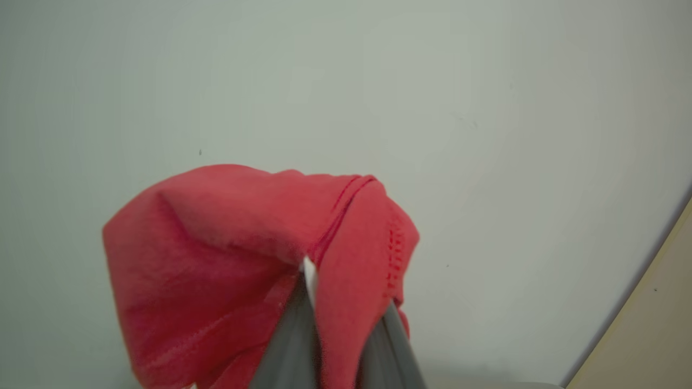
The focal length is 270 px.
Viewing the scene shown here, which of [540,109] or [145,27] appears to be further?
[540,109]

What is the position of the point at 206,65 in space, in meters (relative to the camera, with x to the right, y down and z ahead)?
(-0.190, -0.210, 0.364)

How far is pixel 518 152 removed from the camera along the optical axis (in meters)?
0.520

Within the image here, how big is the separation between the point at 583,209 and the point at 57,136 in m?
0.998

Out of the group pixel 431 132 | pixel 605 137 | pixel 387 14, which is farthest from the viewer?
pixel 605 137

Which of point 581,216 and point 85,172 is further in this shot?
point 581,216

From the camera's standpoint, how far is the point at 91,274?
1.324 feet

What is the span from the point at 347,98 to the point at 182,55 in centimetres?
23.9

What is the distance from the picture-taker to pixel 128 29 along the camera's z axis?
329 millimetres

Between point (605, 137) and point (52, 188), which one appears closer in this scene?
point (52, 188)

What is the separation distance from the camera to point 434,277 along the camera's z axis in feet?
1.867

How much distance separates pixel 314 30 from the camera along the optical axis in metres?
0.382

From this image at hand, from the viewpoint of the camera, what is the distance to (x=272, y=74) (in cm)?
38.7

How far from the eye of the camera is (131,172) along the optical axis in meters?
0.378

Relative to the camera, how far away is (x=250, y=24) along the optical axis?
1.186ft

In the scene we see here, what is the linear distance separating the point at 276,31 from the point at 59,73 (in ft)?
0.953

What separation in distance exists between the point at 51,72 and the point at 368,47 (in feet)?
1.425

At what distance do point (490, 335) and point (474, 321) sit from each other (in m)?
0.083

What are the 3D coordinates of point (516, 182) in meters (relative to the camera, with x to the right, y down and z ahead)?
(0.367, -0.067, 0.542)

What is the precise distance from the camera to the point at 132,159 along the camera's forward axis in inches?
14.70

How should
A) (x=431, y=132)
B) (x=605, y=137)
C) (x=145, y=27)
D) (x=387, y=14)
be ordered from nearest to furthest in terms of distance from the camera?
(x=145, y=27), (x=387, y=14), (x=431, y=132), (x=605, y=137)

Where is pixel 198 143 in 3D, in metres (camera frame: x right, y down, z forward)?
(-0.214, -0.107, 0.389)

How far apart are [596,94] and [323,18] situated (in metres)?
0.568
